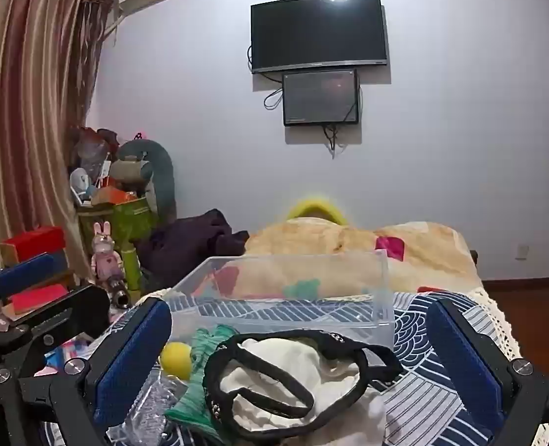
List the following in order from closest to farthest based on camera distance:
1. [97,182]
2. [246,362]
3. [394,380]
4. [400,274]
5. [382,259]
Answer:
1. [246,362]
2. [394,380]
3. [382,259]
4. [400,274]
5. [97,182]

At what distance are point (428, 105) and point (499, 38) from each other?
670 millimetres

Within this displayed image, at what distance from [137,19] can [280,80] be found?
1259mm

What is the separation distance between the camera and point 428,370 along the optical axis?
0.25 meters

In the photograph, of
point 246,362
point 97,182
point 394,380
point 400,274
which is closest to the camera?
point 246,362

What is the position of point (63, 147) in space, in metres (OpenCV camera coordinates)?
(-1.445, -0.499, 1.669)

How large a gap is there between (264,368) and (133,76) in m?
2.20

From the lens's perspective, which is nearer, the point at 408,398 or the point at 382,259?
the point at 408,398

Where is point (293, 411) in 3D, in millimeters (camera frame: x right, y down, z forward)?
(11, 127, 177)

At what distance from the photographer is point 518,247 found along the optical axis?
4.578 feet

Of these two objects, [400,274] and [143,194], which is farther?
[143,194]

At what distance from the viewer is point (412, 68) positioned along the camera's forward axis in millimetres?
1346

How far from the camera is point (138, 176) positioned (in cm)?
173.2

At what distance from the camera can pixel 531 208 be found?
1.32 m

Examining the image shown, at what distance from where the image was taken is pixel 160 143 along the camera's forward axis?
1874 millimetres

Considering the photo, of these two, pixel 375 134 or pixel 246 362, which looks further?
pixel 375 134

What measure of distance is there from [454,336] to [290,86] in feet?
5.25

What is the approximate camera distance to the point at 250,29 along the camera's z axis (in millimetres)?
1529

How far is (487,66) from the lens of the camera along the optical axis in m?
1.21

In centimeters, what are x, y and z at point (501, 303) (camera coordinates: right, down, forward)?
(130.9, 48.0, 136.9)

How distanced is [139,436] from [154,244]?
2.881 ft

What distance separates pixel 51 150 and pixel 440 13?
2423 millimetres

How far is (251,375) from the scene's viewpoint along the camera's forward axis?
205mm
